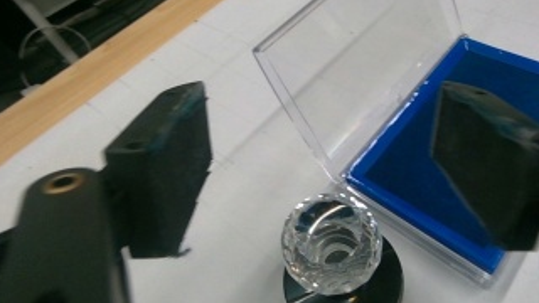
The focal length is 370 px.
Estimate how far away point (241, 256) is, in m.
0.196
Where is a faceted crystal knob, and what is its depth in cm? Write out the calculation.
Position in the image: (330, 239)
Endpoints: (315, 197), (347, 292)
Span in pixels = sqrt((347 - 315)^2 + (292 - 197)^2) = 100 px
True span: about 3.2 cm
Depth = focal length * true span / span in pixels = 370 * 3.2 / 100 = 11.8 cm
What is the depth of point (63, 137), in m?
0.279
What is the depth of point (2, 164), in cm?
27.3
